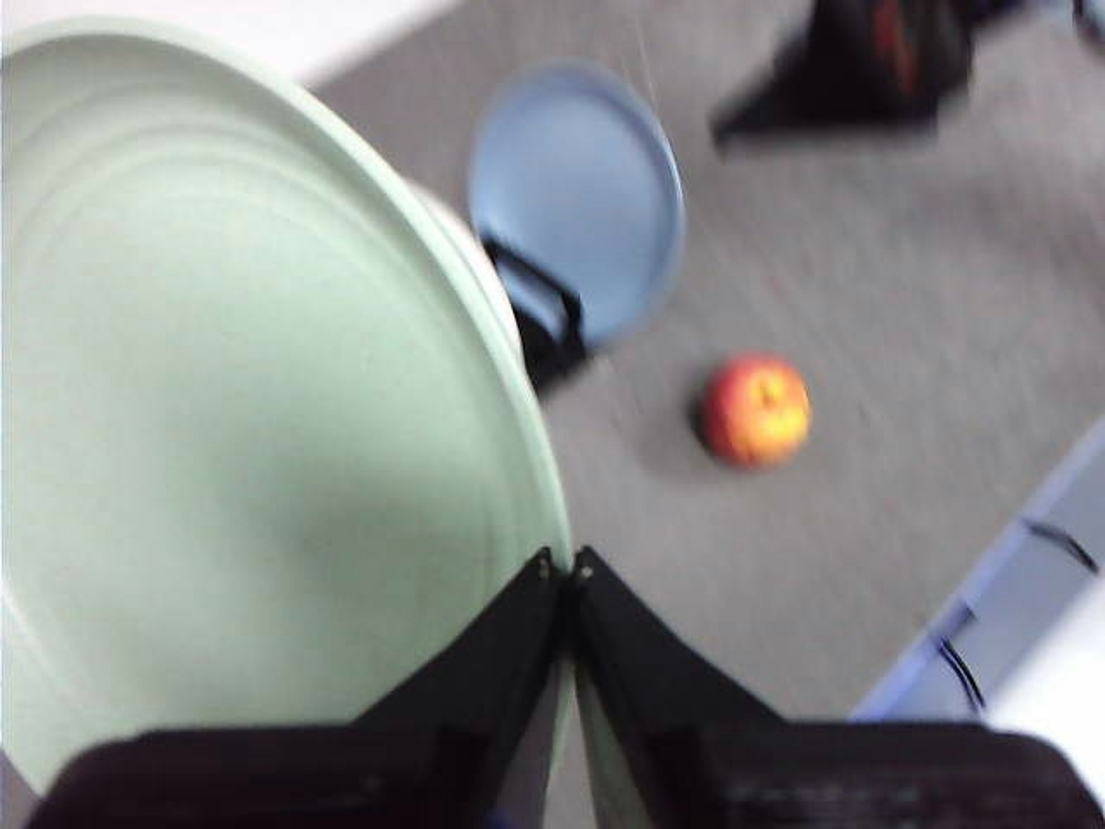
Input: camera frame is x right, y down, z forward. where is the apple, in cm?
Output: (13.3, -1.0, 54.3)
